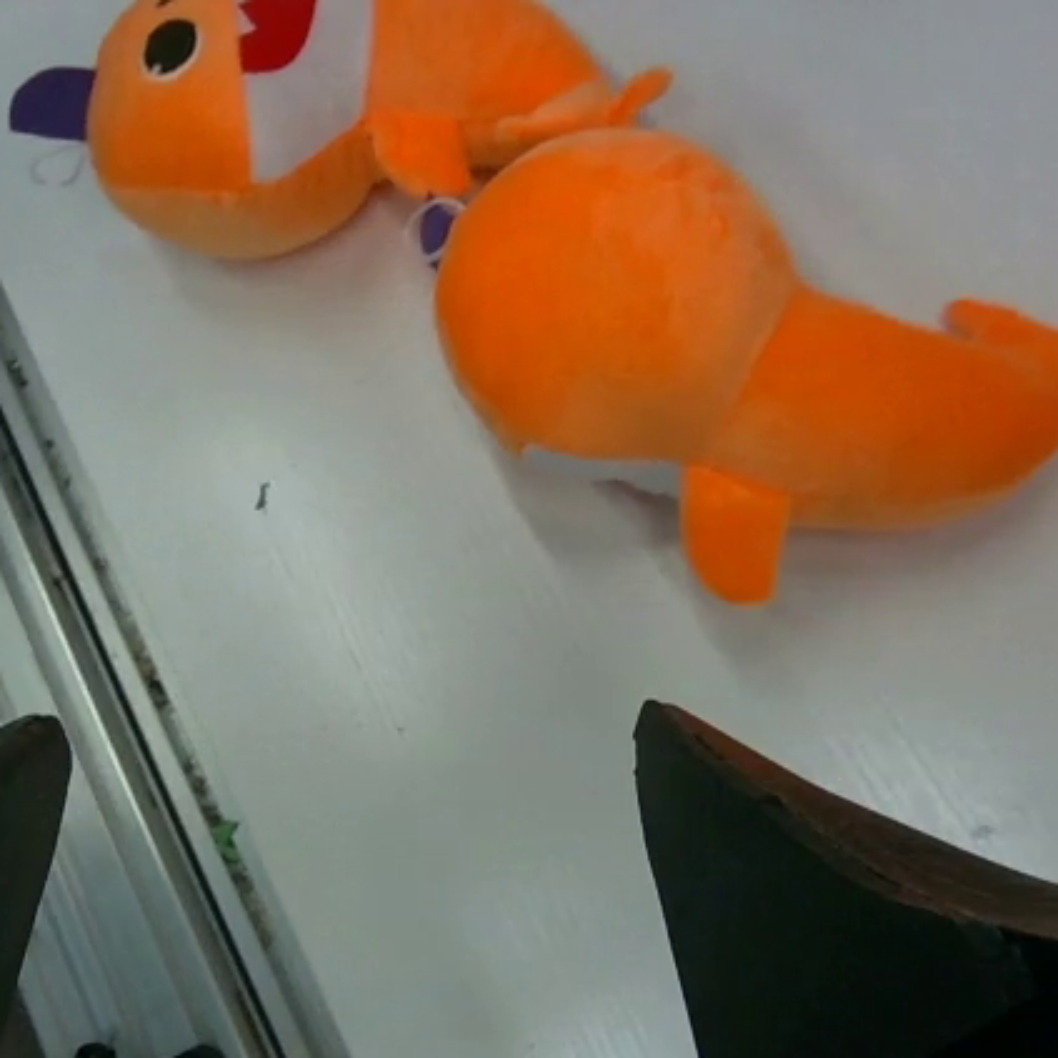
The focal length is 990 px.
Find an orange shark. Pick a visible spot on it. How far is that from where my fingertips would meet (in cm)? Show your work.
Where the fingertips would meet: at (347, 735), depth ≈ 14.9 cm
Orange shark: at (631, 318), depth ≈ 28.0 cm
Forward = object depth - fingertip depth = 28.0 - 14.9 = 13.1 cm
Right of the fingertips ≈ 7.6 cm
Down from the fingertips ≈ -10.1 cm
Straight-line distance = √(forward² + right² + down²) = √(13.1² + 7.6² + (-10.1)²) = 18.2 cm
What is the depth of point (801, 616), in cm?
34.5
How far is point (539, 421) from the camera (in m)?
0.30
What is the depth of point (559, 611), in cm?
37.3
